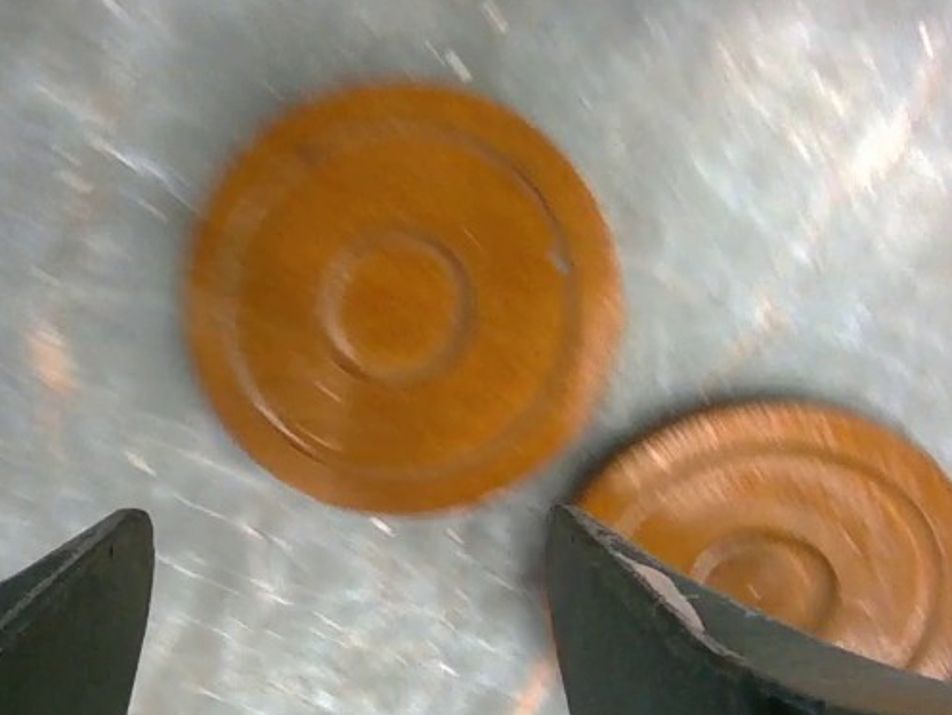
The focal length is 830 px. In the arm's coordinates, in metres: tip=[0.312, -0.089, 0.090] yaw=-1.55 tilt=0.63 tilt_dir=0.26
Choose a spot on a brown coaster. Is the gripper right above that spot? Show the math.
Brown coaster: pixel (406, 314)
Where the gripper would land: (393, 418)
Error right in the picture ≈ 0.004 m
Error up in the picture ≈ 0.028 m
Picture right, in the arm's axes = (cos(yaw), sin(yaw)) = (cos(-1.55), sin(-1.55)) = (0.021, -1.000)
Picture up, in the arm's axes = (-sin(yaw), cos(yaw)) = (1.000, 0.021)
Move = error right × picture right + error up × picture up = 0.004 × (0.021, -1.000) + 0.028 × (1.000, 0.021) = (0.028, -0.003) m
Target = tip + move = (0.312, -0.089) + (0.028, -0.003) = (0.340, -0.092) m
Distance to move = √(0.028² + (-0.003)²) = 0.028 m
Lined up (within 0.02 m)? 0.028 ≥ 0.02, so no
